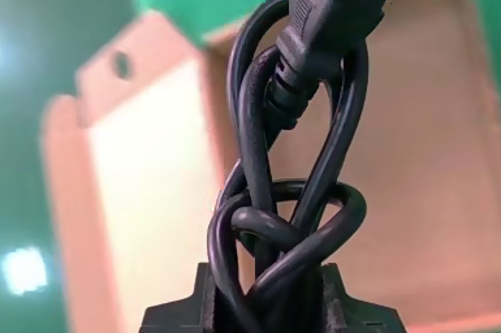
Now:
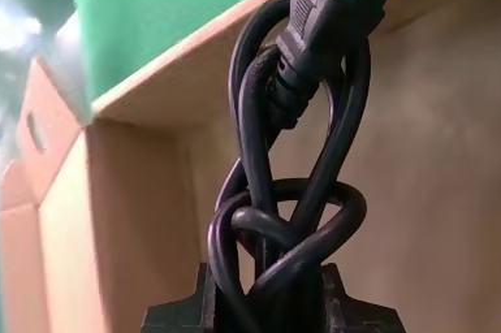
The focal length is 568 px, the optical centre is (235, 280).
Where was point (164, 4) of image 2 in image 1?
out of view
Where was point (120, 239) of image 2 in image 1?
[223, 124]
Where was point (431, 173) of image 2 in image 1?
[407, 82]
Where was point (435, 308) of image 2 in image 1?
[412, 148]
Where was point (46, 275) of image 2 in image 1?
[104, 178]
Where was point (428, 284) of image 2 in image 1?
[408, 136]
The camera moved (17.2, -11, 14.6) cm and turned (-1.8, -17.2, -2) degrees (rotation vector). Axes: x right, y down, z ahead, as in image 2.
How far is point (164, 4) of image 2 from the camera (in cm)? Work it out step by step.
Same point in image 1: out of view, so can't triangulate
Depth by eye ≈ 29.2 cm
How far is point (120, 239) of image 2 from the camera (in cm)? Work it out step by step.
Same point in image 1: (223, 124)
Lens distortion: small
Without the rotation = (223, 124) rotated by (1.8, 17.2, 2) degrees = (405, 100)
Shift in x = 405 - 120 = 285 px
Pixels from centre = 405 - 235 = 170 px
Depth = (focal length · move right - pixels from centre · move ahead) / shift = (568 · 17.2 - 170 · 14.6) / 285 = (9769.6 - 2482) / 285 = 7287.6 / 285 = 25.6 cm
